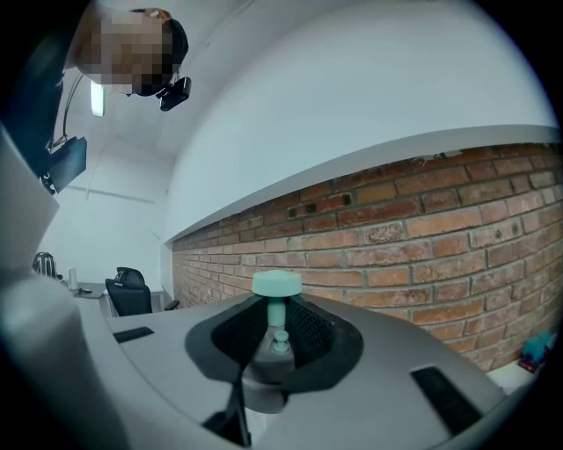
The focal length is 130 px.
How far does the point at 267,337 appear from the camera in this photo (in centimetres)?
9.3

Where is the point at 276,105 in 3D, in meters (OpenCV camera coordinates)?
(-0.004, -0.488, 0.414)

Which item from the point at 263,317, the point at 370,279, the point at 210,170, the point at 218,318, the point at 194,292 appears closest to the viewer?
the point at 218,318

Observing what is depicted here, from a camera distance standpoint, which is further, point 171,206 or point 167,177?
point 167,177

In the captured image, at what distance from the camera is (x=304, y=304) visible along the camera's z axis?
0.08 m

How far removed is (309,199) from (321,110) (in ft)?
0.92

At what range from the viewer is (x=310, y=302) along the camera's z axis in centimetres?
8.5

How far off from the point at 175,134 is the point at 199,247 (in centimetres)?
211.6

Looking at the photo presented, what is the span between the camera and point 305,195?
46.2 centimetres

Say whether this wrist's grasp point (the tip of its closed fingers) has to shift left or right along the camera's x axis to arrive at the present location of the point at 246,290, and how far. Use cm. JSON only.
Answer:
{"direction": "left", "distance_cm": 14.3}

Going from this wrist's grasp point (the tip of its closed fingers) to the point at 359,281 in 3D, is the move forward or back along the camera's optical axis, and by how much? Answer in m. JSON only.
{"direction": "forward", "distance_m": 0.217}

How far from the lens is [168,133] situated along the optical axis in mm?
1548

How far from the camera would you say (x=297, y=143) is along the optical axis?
1.082 ft

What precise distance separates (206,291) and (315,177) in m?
1.04

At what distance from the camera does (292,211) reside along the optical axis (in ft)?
1.61

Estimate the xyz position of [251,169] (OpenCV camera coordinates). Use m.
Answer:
(-0.094, -0.210, 0.444)

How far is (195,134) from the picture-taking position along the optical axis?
1283 mm

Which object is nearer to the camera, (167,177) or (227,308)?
(227,308)

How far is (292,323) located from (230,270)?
2.274 ft

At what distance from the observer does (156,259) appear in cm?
167.9

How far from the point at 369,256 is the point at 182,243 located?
1.79 m

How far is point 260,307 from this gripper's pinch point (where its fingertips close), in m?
0.02

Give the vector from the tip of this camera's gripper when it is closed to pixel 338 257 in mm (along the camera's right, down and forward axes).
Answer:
(187, 35, 264)

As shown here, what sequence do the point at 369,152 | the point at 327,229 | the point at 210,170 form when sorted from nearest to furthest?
1. the point at 369,152
2. the point at 327,229
3. the point at 210,170

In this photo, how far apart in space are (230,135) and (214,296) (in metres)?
1.00

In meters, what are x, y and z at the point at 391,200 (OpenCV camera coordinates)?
(0.308, -0.074, 0.291)
